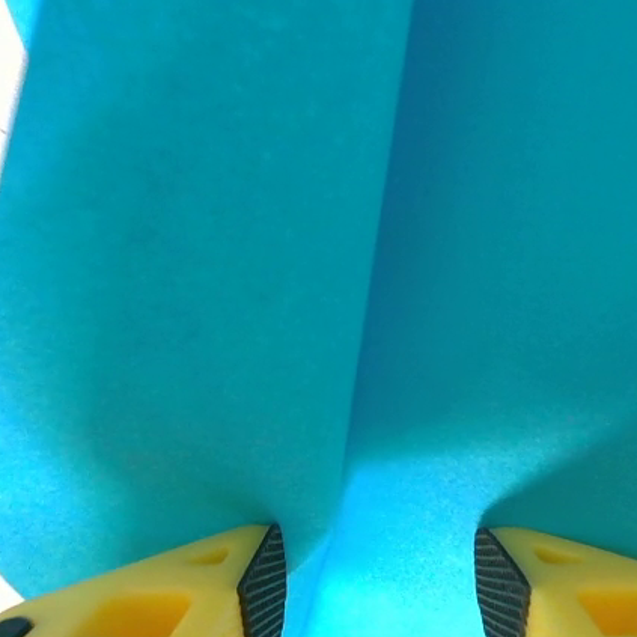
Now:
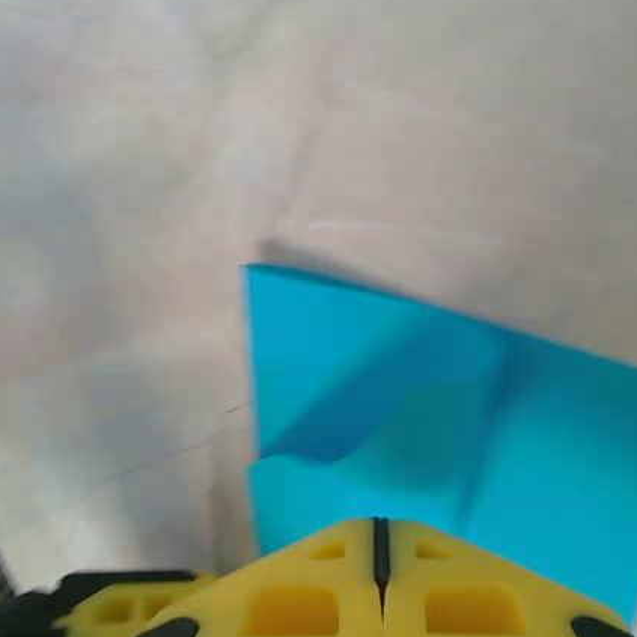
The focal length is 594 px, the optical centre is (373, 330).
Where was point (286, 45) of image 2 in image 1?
out of view
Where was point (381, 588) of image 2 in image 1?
on the gripper
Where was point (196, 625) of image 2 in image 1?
on the gripper
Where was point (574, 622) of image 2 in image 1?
on the gripper
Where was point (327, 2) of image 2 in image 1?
out of view
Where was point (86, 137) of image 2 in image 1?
out of view
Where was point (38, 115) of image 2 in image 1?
out of view
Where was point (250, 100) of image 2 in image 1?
out of view
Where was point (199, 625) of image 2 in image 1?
on the gripper
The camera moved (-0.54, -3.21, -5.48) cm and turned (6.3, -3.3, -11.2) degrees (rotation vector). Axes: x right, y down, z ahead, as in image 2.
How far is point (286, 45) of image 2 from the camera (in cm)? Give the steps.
Match in image 1: out of view, so can't triangulate
Estimated depth ~ 12.0 cm
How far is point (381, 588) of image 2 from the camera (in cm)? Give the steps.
Match in image 1: it moves with the camera, so can't triangulate
Estimated depth ~ 7.0 cm
